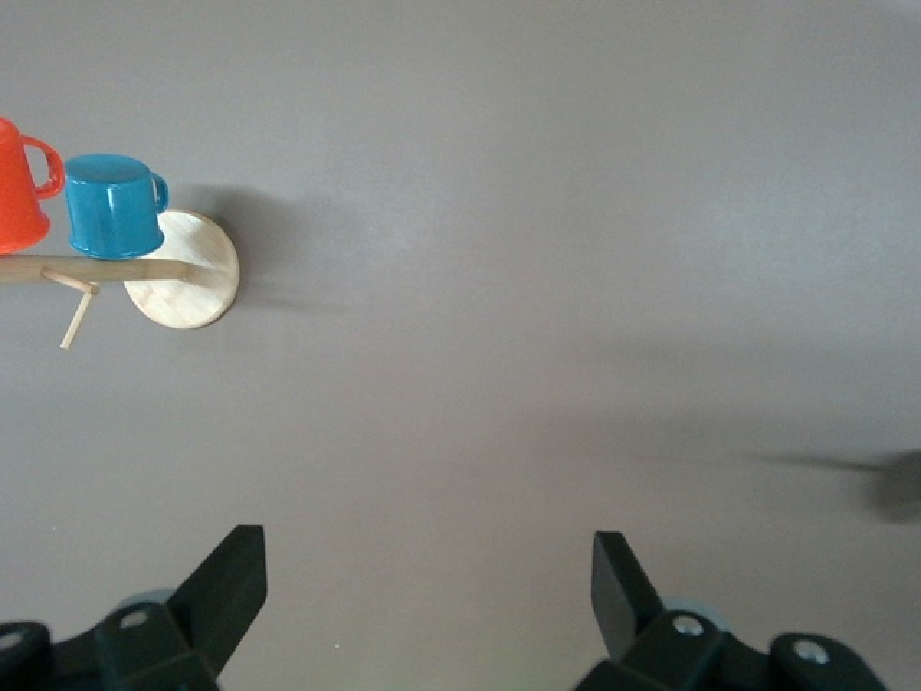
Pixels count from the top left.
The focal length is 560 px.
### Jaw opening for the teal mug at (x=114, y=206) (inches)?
3.3

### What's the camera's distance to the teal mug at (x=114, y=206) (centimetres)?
45.8

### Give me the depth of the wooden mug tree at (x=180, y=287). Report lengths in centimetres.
60.7

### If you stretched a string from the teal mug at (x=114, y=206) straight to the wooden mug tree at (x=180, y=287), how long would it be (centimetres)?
15.9

